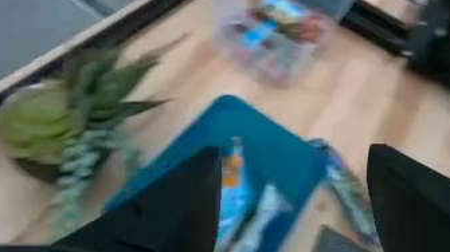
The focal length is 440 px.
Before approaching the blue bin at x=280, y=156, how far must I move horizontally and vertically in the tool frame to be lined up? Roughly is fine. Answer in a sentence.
The gripper should go 1 cm right and 16 cm down.

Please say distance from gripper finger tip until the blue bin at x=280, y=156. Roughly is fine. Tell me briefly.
33 cm in a straight line.

